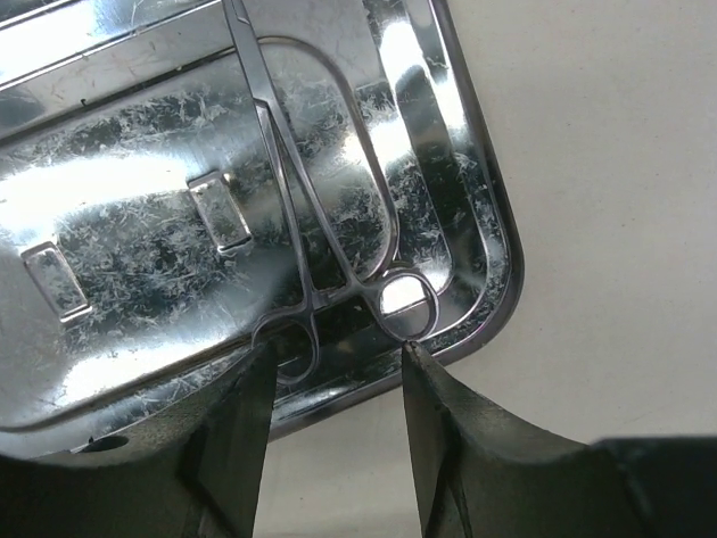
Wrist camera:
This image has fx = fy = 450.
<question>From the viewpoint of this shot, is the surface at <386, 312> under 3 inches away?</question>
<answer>no</answer>
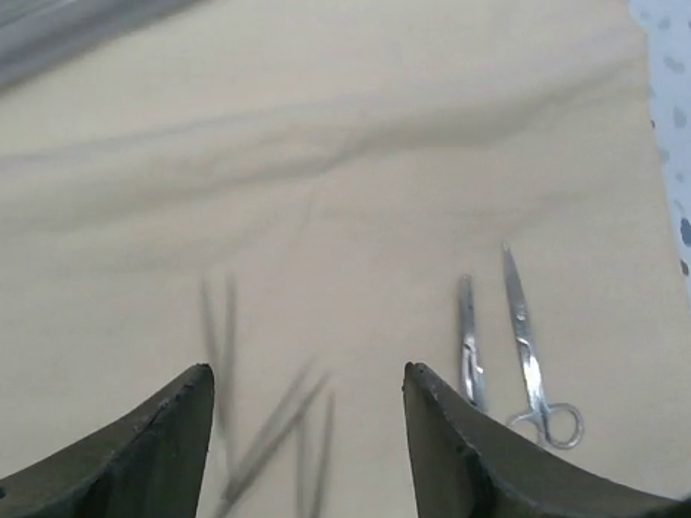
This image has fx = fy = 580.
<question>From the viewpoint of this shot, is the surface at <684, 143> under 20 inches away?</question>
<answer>yes</answer>
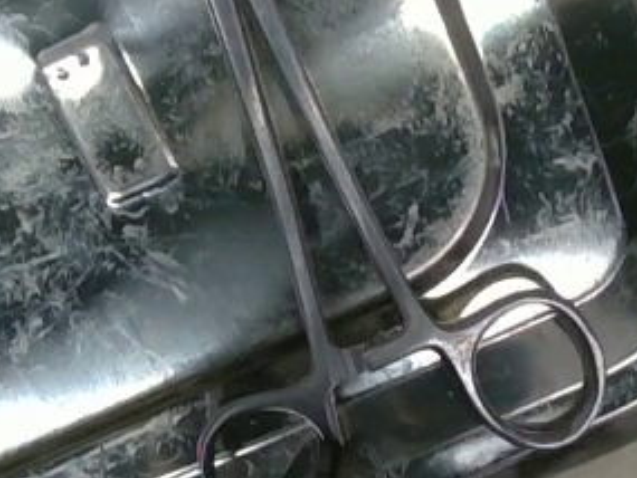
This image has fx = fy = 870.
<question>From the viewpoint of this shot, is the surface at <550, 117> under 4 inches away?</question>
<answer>no</answer>
